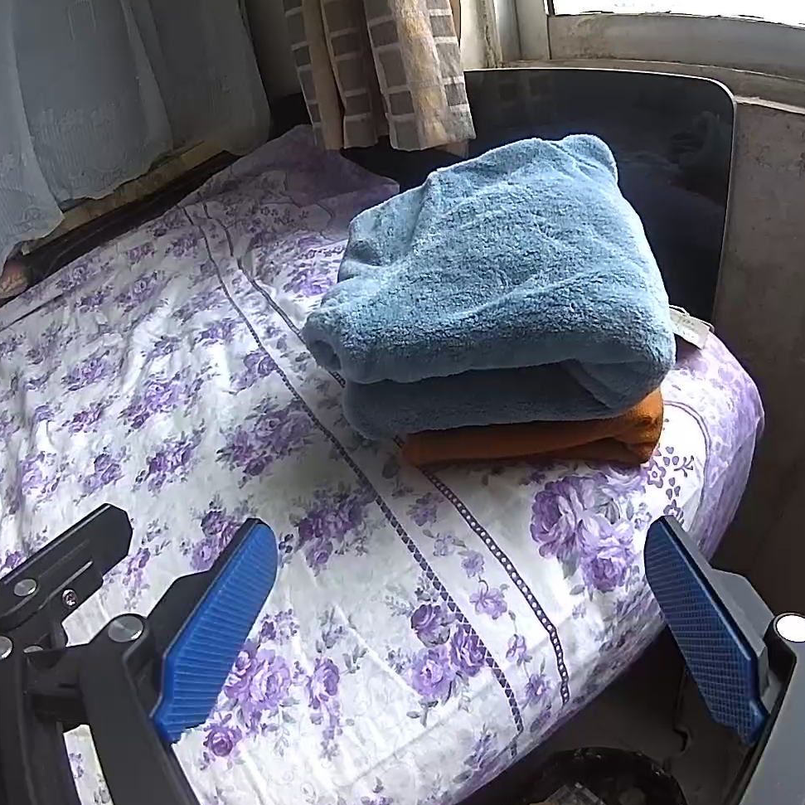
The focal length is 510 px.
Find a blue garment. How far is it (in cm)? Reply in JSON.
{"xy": [501, 284], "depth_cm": 25.2}
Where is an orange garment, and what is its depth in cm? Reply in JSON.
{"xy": [542, 439], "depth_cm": 27.0}
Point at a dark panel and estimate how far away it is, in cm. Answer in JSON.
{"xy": [674, 186], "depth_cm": 49.8}
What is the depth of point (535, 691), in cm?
21.6
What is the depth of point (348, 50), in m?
0.540
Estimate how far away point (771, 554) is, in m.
0.654
